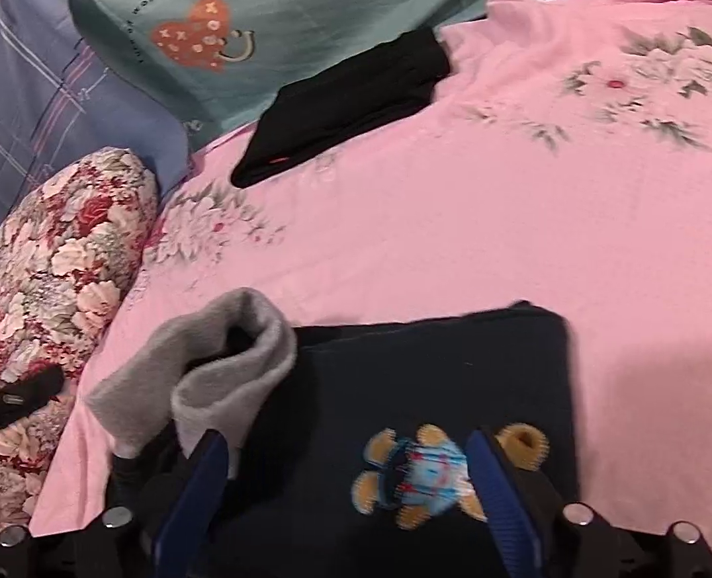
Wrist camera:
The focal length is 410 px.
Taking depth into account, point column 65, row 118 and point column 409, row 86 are 66.2 centimeters apart.
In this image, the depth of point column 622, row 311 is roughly 17.0 centimeters.
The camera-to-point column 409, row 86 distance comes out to 37.9 centimeters.
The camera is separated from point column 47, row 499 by 32.5 centimeters.
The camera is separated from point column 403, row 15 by 47.7 centimeters.
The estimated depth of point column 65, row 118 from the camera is 59.5 centimeters.
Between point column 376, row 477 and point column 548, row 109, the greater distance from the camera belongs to point column 548, row 109.
